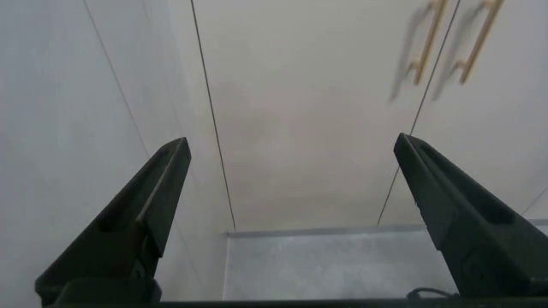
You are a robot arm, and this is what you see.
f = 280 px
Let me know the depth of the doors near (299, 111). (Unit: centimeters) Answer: 50 cm
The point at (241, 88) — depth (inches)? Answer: 18 in
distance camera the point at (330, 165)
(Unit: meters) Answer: 0.59 m
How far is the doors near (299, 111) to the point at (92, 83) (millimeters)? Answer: 346 mm
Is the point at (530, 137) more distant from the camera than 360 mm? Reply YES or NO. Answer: YES
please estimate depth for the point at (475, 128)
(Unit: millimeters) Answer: 548 mm
